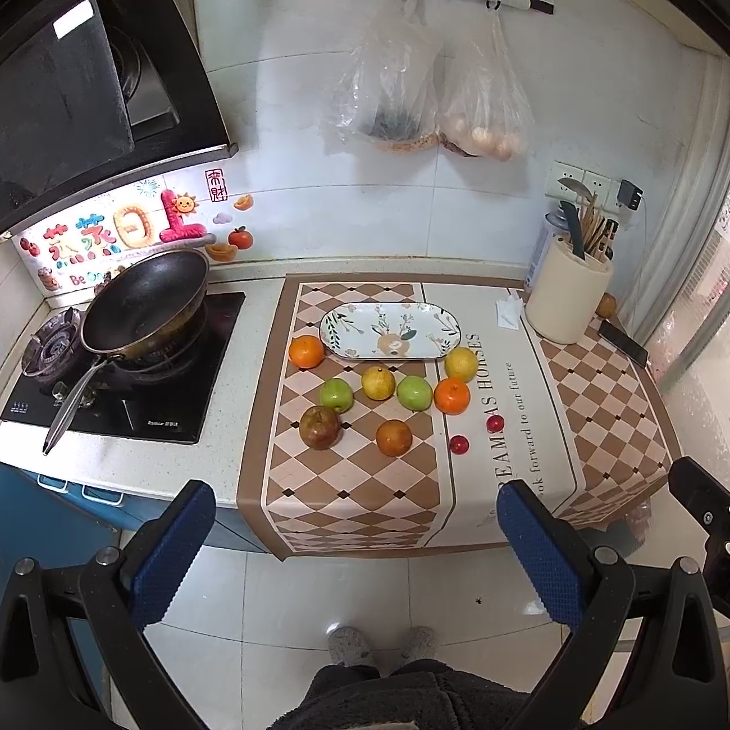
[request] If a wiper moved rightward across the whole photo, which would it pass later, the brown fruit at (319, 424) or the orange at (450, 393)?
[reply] The orange.
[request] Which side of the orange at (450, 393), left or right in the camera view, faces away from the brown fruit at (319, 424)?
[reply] Right.
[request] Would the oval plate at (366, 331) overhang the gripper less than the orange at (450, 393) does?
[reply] No.
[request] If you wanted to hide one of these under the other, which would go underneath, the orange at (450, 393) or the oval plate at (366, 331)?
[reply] The orange.
